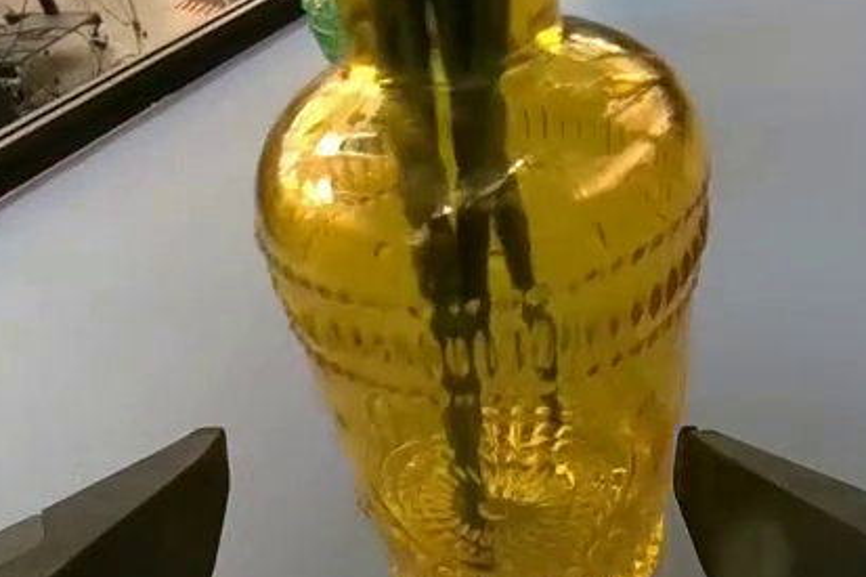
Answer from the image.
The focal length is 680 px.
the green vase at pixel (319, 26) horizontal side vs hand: left
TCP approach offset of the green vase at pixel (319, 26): 23.2 centimeters
